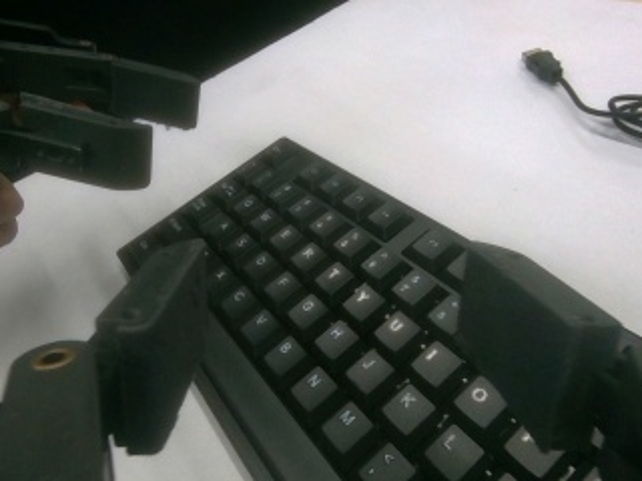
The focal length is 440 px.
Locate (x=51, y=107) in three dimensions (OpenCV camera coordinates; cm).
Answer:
(-8.6, -4.3, 13.3)

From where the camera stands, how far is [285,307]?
0.189 metres

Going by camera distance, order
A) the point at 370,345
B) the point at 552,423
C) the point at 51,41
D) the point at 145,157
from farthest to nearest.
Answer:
the point at 51,41, the point at 370,345, the point at 145,157, the point at 552,423

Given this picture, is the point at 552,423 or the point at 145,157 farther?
the point at 145,157

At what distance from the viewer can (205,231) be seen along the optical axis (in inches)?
9.18

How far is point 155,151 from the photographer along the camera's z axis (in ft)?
1.123

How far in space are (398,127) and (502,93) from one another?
2.88 inches

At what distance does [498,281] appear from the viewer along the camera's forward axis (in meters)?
0.088

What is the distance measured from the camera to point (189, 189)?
297mm

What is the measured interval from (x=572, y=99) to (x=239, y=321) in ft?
0.767

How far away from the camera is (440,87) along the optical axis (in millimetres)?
318

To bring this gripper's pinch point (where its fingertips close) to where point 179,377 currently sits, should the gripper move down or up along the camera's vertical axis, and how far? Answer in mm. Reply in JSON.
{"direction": "down", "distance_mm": 18}

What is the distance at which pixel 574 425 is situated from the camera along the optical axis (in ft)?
0.243

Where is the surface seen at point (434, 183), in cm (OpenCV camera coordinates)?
(6.4, -3.2, 25.2)

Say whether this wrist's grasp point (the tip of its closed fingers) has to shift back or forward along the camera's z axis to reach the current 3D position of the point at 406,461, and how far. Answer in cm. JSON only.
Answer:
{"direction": "forward", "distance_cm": 2.5}

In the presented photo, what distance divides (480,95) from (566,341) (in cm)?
26.7

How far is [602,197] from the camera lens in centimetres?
22.0

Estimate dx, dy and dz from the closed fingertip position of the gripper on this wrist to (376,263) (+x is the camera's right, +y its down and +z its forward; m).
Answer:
(0.022, 0.003, 0.078)

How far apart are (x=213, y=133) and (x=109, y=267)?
0.138m

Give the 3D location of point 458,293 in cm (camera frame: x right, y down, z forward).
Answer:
(5.4, 2.1, 17.7)

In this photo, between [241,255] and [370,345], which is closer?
[370,345]

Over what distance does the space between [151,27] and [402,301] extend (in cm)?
43.3

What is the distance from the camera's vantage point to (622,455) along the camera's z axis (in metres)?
0.066

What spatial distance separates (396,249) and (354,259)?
1.9 cm

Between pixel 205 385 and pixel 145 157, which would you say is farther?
pixel 205 385

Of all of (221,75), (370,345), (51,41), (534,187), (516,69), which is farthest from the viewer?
(221,75)

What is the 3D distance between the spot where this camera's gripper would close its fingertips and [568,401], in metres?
0.059
